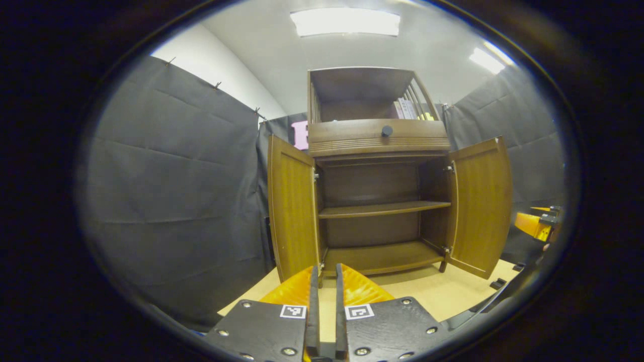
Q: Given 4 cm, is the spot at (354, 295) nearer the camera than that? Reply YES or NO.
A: NO
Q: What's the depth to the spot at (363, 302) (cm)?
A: Around 6.2 cm
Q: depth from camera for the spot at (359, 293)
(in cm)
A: Around 7.0 cm
